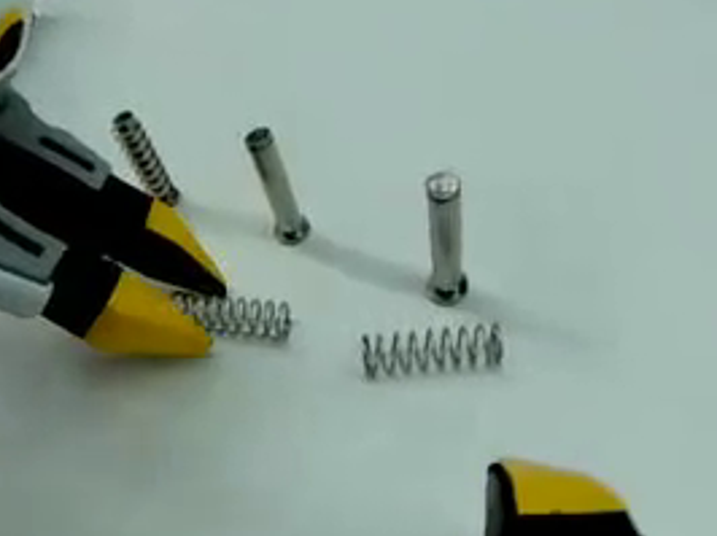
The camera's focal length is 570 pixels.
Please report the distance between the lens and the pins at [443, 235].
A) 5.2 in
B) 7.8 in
B
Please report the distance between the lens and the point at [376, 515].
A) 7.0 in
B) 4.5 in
A
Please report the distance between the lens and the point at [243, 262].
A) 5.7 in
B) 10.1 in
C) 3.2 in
B
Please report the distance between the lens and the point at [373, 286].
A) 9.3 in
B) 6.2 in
A
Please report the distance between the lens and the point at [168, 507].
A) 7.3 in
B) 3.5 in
A
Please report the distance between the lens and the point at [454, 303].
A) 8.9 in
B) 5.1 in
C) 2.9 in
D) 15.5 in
A
